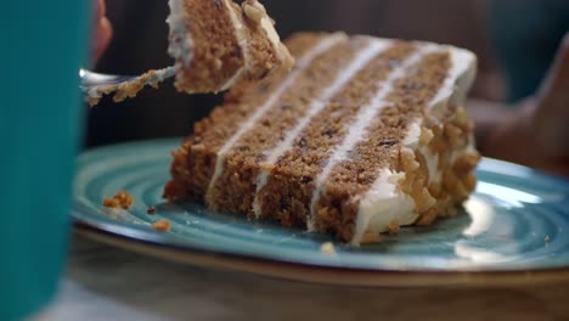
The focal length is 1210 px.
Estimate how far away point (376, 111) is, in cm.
43.7
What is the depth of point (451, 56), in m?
0.47
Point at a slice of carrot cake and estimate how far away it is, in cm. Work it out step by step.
Location: (339, 140)
Edge pixels: (172, 172), (466, 116)
Span in pixels = sqrt((466 - 172)**2 + (172 - 116)**2) = 299 px
Actual span ~ 10.5 cm
Distance from the camera = focal length * actual span / span in pixels = 1210 * 10.5 / 299 = 42.5 cm
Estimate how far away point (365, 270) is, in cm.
31.1
